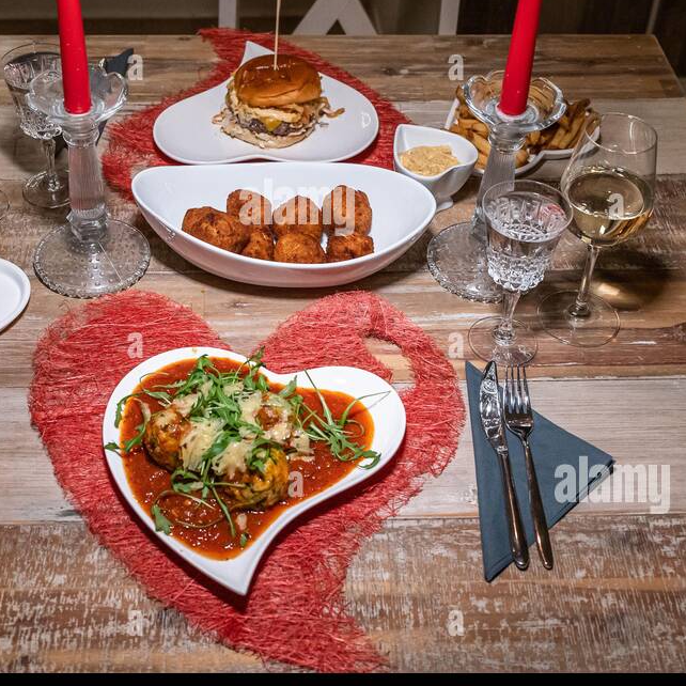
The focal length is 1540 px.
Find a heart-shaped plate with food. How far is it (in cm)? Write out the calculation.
Location: (240, 449)
Edges: (110, 471), (404, 421)
Apparent span = √((404 − 110)² + (471 − 421)²) = 298 px
Physical span ≈ 23.8 cm
Distance = focal length × physical span / apparent span = 1540 × 23.8 / 298 = 123.0 cm
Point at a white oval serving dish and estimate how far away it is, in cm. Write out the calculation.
Location: (278, 187)
Edges: (139, 207), (431, 221)
Apparent span = √((431 − 139)² + (221 − 207)²) = 292 px
Physical span ≈ 28.0 cm
Distance = focal length × physical span / apparent span = 1540 × 28.0 / 292 = 147.7 cm
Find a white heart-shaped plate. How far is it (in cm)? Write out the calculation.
Location: (256, 549)
Edges: (124, 496), (404, 412)
Apparent span = √((404 − 124)² + (496 − 412)²) = 292 px
Physical span ≈ 23.9 cm
Distance = focal length × physical span / apparent span = 1540 × 23.9 / 292 = 126.0 cm
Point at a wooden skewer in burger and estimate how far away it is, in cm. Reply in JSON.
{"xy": [274, 89], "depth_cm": 159.0}
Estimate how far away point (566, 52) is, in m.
1.810
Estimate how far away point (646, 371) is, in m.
1.363
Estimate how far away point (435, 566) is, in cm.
119.6
